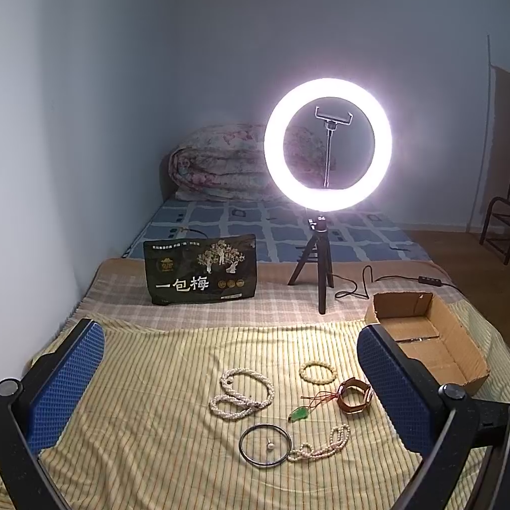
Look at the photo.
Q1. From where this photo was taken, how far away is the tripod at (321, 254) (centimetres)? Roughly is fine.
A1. Depth: 64 centimetres.

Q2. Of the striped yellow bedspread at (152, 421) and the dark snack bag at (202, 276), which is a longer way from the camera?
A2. The farther one is the dark snack bag.

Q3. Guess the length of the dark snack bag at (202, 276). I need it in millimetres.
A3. Around 241 millimetres, longest side.

